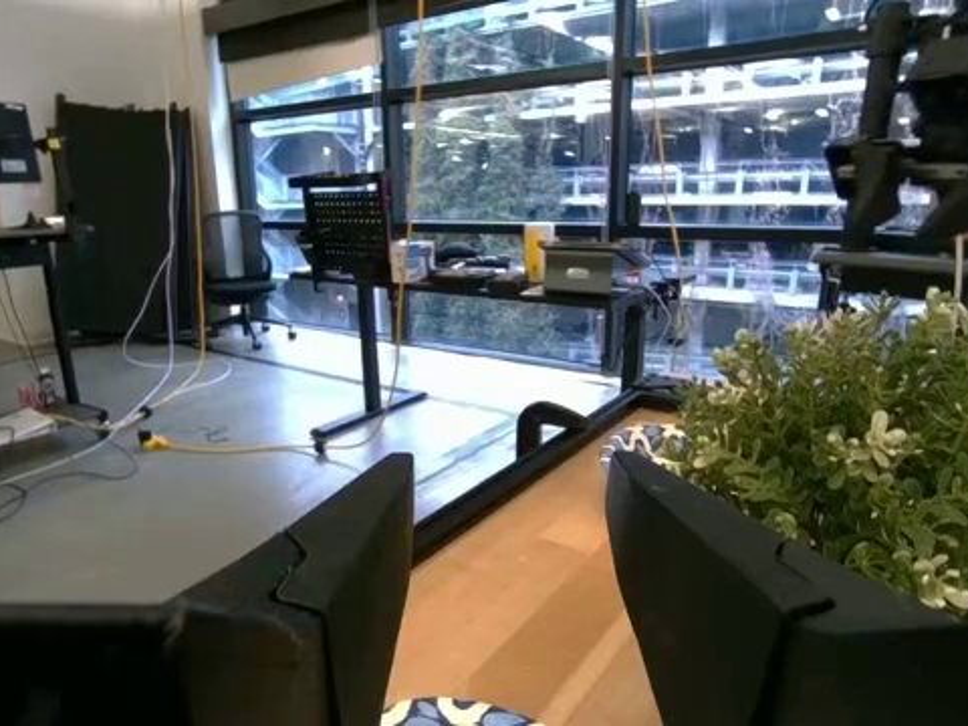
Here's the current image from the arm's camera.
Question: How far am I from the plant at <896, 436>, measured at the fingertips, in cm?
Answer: Something like 18.9 cm.

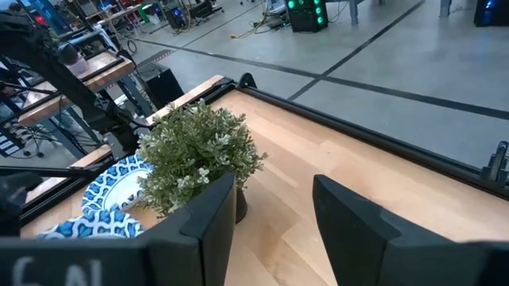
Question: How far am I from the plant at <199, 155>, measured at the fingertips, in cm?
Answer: Something like 25.6 cm.

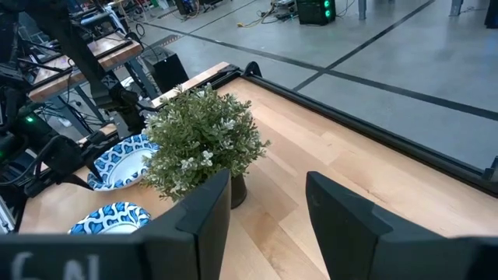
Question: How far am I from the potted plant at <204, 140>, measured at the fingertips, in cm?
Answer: Something like 25.1 cm.

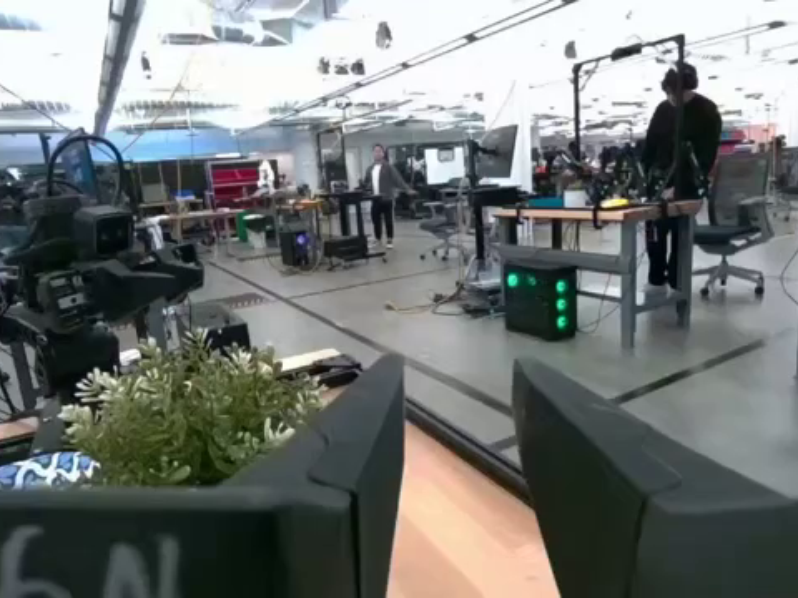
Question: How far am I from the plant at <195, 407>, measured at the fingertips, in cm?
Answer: Something like 21.3 cm.

